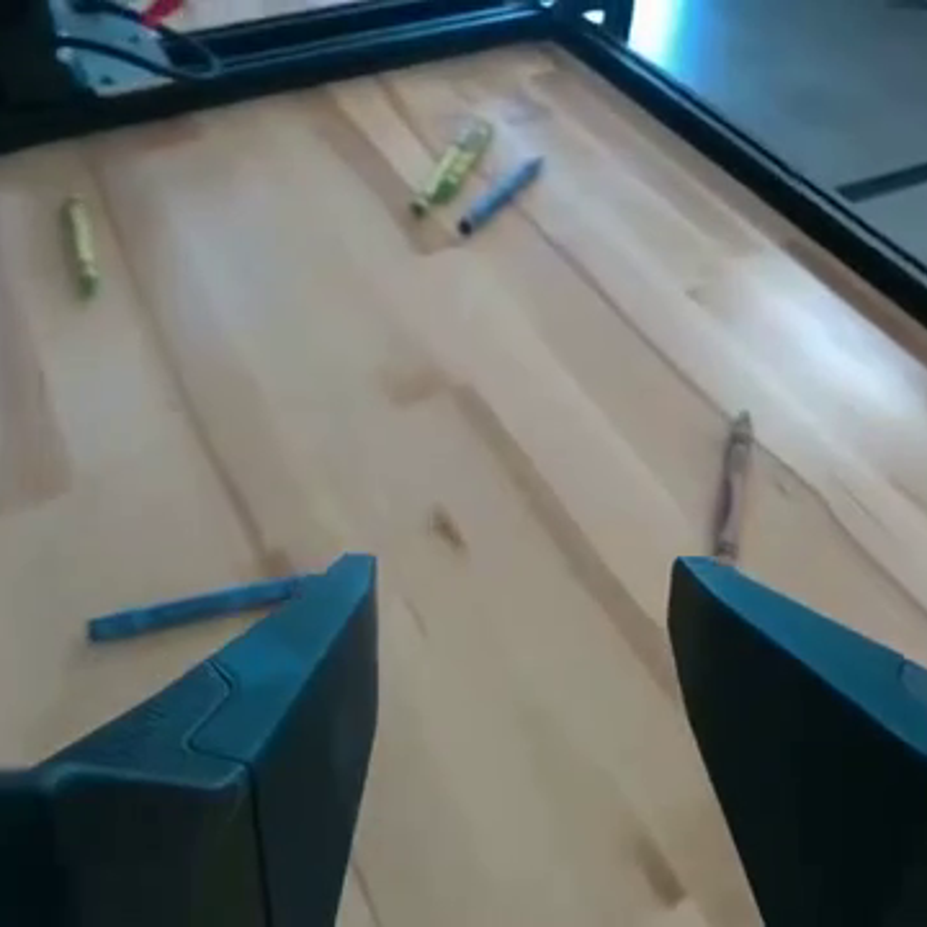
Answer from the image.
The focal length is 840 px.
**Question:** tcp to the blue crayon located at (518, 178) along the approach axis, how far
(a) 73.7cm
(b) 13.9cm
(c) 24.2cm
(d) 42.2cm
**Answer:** (d) 42.2cm

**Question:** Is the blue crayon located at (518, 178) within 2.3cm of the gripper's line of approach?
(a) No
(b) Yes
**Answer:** (a) No

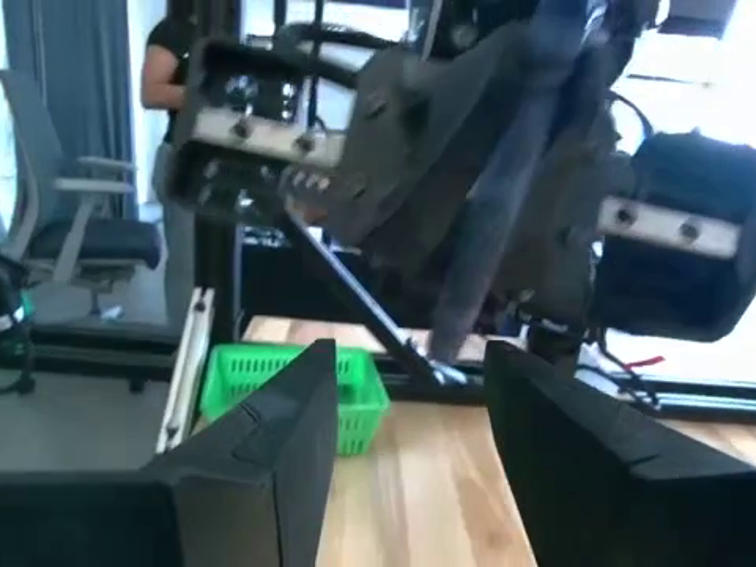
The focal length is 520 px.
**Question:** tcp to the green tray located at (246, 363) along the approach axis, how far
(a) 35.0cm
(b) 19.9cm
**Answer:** (a) 35.0cm

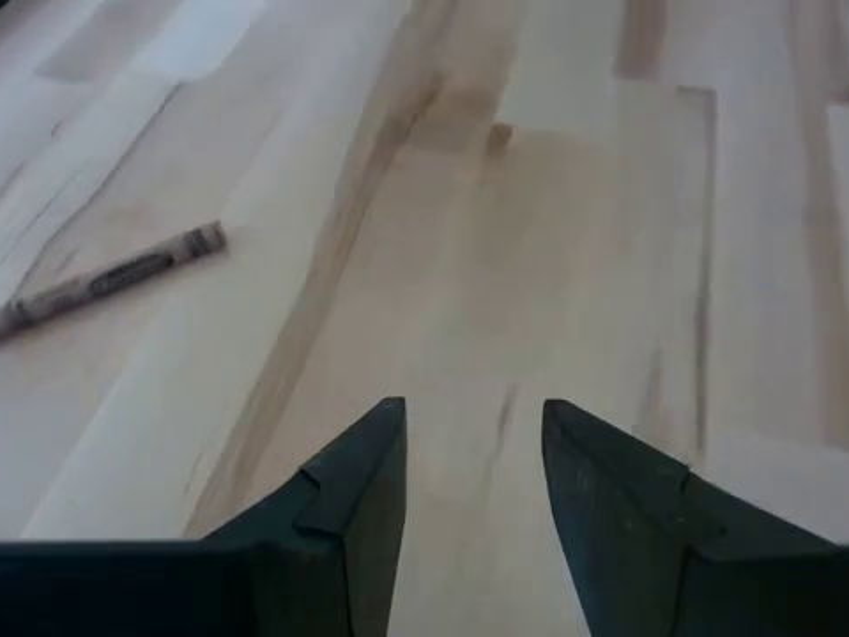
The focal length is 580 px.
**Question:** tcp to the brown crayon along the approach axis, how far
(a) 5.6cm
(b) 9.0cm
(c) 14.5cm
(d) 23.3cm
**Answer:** (b) 9.0cm

